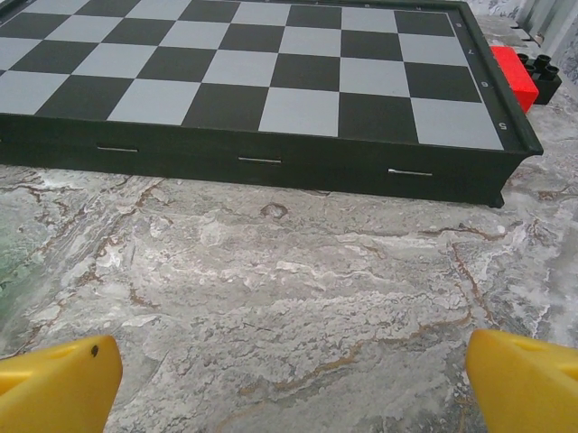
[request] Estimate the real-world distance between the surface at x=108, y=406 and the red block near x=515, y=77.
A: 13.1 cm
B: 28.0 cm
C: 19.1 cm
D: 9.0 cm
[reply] B
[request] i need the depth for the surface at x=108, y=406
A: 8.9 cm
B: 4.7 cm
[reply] A
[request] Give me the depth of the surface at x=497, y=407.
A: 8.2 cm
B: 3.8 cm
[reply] A
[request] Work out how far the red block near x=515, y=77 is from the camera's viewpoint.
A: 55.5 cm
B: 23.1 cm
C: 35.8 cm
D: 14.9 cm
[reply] B
